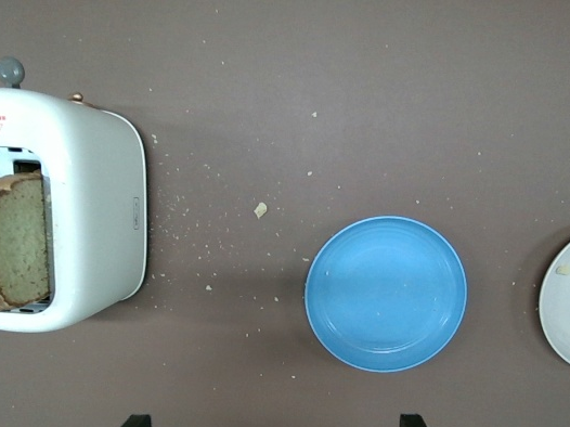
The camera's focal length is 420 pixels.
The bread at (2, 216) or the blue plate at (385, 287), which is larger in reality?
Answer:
The blue plate
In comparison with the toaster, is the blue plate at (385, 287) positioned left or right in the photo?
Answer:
Right
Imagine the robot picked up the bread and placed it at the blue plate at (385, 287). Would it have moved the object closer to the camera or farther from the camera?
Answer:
Farther
